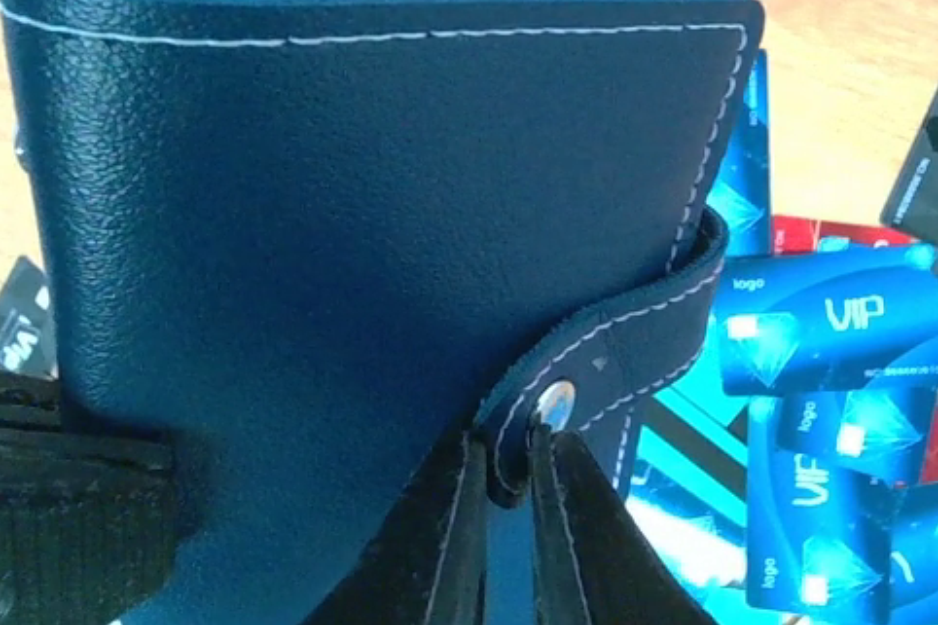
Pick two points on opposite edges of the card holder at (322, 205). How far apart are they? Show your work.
True span ≈ 7.3 cm
Opposite edges: (56, 317), (703, 209)
Span in pixels = sqrt((703 - 56)^2 + (317 - 209)^2) = 656 px
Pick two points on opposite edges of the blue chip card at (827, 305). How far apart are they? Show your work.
True span ≈ 5.4 cm
Opposite edges: (825, 253), (832, 391)
Span in pixels = sqrt((832 - 825)^2 + (391 - 253)^2) = 138 px
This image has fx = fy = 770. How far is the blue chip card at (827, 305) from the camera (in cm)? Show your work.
Depth = focal length * true span / span in pixels = 770 * 5.4 / 138 = 30.1 cm
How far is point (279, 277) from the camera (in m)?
0.073
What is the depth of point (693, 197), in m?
0.096
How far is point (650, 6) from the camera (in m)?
0.078
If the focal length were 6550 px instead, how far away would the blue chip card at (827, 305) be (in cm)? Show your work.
Depth = focal length * true span / span in pixels = 6550 * 5.4 / 138 = 256.3 cm
